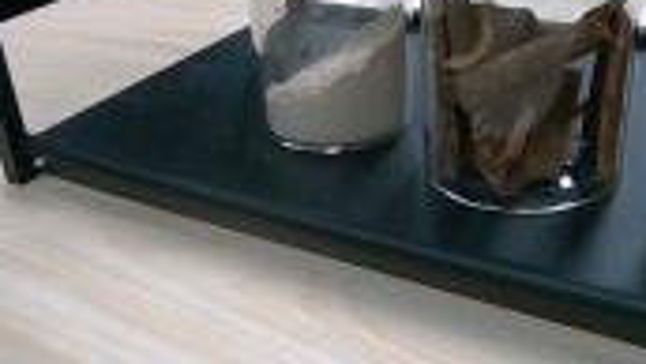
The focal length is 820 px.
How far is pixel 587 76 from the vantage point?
0.245 meters

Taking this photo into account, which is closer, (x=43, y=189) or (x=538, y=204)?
(x=538, y=204)

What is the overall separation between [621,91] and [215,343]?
5.56 inches

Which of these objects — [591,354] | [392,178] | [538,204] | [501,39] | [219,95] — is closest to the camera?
[591,354]

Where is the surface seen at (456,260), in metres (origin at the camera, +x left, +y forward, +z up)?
(-0.036, 0.234, -0.022)

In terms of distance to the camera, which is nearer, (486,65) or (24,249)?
(486,65)

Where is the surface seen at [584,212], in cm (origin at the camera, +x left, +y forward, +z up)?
(-7.9, 26.1, -1.0)

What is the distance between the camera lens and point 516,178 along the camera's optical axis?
0.849ft

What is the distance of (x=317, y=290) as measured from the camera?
249 mm

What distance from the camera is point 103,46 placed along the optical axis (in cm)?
48.0

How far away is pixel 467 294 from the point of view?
24.1cm

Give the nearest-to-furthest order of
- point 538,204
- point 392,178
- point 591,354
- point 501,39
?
1. point 591,354
2. point 501,39
3. point 538,204
4. point 392,178

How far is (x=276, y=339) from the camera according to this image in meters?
0.229

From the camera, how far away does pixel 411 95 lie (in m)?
0.349

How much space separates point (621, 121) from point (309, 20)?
0.343 feet

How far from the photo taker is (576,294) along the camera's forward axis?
21.8cm

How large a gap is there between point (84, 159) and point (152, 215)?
37 mm

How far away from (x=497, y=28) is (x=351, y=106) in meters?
0.072

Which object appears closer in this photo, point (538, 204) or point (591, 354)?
point (591, 354)

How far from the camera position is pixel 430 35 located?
0.261 m

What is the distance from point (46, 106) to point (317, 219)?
0.204 meters

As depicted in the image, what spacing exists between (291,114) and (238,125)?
38 millimetres

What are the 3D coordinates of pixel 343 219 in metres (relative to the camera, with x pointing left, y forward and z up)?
(-0.006, 0.267, -0.012)
